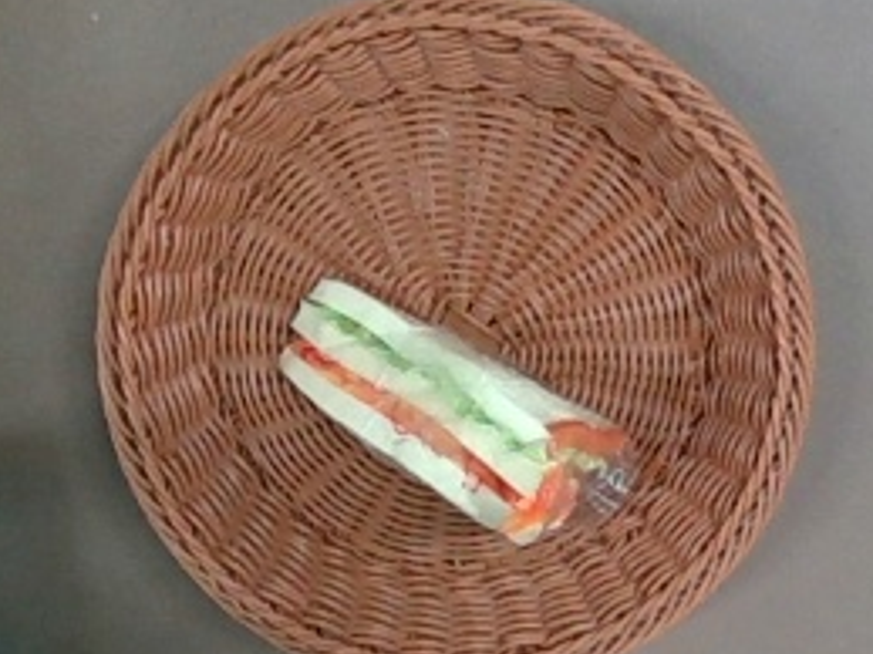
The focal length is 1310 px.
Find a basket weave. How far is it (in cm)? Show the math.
Position in the image: (490, 160)
Endpoints: (99, 340), (810, 340)
Apparent span = 810 - 99 = 711 px
Real span: about 29.0 cm
Distance from the camera = focal length * real span / apparent span = 1310 * 29.0 / 711 = 53.4 cm
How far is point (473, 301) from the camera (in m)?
0.566
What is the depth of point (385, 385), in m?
0.518
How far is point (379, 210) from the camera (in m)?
0.557
